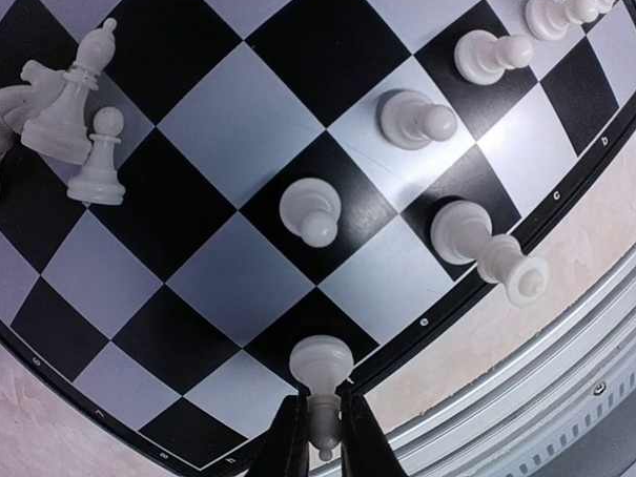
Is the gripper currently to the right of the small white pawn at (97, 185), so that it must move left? Yes
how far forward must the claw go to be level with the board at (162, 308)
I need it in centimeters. 2.0 cm
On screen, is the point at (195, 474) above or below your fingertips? Below
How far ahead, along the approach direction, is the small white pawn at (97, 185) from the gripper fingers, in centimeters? 1.1 cm
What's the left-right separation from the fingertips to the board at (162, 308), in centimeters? 4.8 cm to the left
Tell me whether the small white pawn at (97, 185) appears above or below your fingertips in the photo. Above
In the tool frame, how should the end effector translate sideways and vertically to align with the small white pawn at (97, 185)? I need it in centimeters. 5.4 cm to the left; 6.2 cm up
